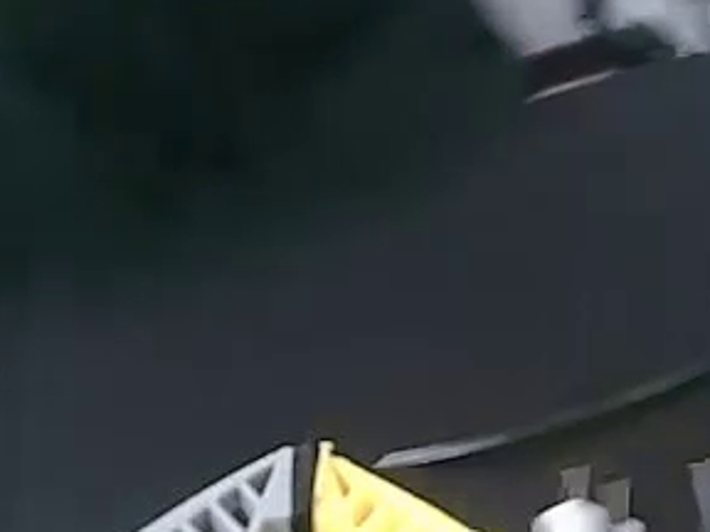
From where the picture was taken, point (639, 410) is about 33 cm away.
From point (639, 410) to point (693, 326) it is 4 cm.
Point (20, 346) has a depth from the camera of 41 cm.
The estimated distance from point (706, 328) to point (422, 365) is 9 cm.
